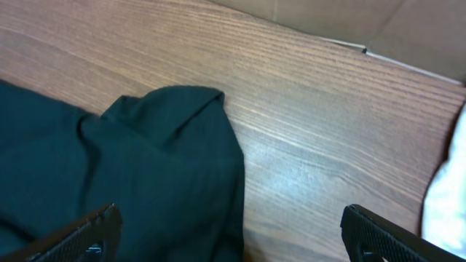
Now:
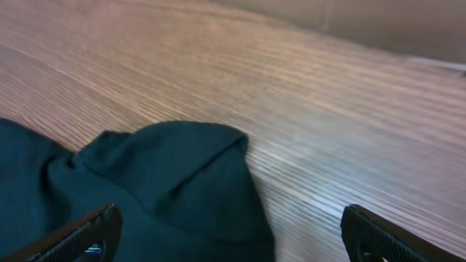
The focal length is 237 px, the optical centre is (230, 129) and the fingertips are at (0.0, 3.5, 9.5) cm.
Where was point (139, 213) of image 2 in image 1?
[153, 149]
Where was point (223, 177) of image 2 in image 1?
[210, 120]
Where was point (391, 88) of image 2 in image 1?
[315, 60]
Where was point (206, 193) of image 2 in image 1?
[199, 132]
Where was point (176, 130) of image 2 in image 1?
[175, 91]
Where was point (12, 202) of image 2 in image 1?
[55, 151]
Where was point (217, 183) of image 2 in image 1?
[206, 124]
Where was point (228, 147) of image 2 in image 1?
[211, 100]
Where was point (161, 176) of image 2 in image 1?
[167, 122]
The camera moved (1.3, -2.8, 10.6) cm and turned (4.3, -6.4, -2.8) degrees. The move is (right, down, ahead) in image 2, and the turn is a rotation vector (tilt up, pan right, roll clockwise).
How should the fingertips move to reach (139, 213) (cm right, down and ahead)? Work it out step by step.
In image 1: (153, 149)
Lens distortion: small
Corrected for the turn = (153, 149) rotated by (-4.3, 6.4, 2.8) degrees = (180, 163)
Disparity in y = 163 - 213 = -50 px
Pixels from centre = 163 - 129 = 34 px
Depth = (focal length * move down - pixels from centre * move ahead) / disparity = (237 * (-2.8) - 34 * 10.6) / (-50) = (-663.6 - 360.4) / (-50) = -1024 / (-50) = 20.5 cm
Right of the camera = (x - centre x) * depth / focal length = (139 - 230) * 20.5 / 237 = -7.9 cm
Down from the camera = (y - centre y) * depth / focal length = (213 - 129) * 20.5 / 237 = 7.3 cm
From the fingertips = (right, down, depth) - fingertips = (-7.9, 7.3, 20.5) - (0.0, 3.5, 9.5) = (-7.9, 3.8, 11.0) cm
Would closing now pinch that exact spot? no
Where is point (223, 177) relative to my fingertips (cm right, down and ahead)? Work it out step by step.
In image 1: (210, 120)
Lens distortion: small
Corrected for the turn = (210, 120) rotated by (-4.3, 6.4, 2.8) degrees = (237, 137)
Disparity in y = 137 - 177 = -40 px
Pixels from centre = 137 - 129 = 8 px
Depth = (focal length * move down - pixels from centre * move ahead) / disparity = (237 * (-2.8) - 8 * 10.6) / (-40) = (-663.6 - 84.8) / (-40) = -748.4 / (-40) = 18.7 cm
Right of the camera = (x - centre x) * depth / focal length = (223 - 230) * 18.7 / 237 = -0.6 cm
Down from the camera = (y - centre y) * depth / focal length = (177 - 129) * 18.7 / 237 = 3.8 cm
From the fingertips = (right, down, depth) - fingertips = (-0.6, 3.8, 18.7) - (0.0, 3.5, 9.5) = (-0.6, 0.3, 9.2) cm
Would closing now pinch that exact spot? no
